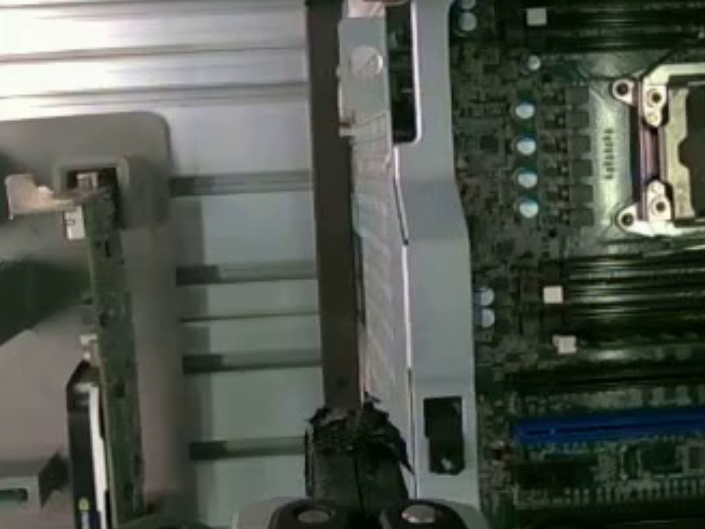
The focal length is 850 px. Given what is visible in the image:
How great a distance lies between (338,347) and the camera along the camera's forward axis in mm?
369

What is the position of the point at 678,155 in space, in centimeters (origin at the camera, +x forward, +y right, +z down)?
(36.4, 13.9, -4.7)

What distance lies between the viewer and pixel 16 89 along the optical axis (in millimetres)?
362

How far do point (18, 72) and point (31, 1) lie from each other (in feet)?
0.104

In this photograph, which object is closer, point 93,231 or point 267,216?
point 93,231

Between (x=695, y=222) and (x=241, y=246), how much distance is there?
0.197 metres

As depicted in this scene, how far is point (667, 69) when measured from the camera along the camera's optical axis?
1.186 feet

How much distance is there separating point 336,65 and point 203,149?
71mm

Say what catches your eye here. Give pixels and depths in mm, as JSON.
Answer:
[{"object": "grey tray", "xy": [31, 426], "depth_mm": 374}, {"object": "gpu", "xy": [104, 358], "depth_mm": 298}]

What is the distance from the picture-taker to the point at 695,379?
0.378 m

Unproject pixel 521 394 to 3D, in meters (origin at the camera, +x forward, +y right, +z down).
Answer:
(0.374, 0.072, 0.055)

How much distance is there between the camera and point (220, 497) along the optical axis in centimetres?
39.1

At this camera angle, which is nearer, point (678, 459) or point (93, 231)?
point (93, 231)

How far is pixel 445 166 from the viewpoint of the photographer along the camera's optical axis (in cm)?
22.6

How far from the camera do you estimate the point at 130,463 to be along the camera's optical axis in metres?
0.332

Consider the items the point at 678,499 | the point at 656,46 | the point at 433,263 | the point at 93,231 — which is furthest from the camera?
the point at 678,499

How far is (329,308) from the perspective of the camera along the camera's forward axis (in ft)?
1.202

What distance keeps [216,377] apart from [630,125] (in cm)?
21.2
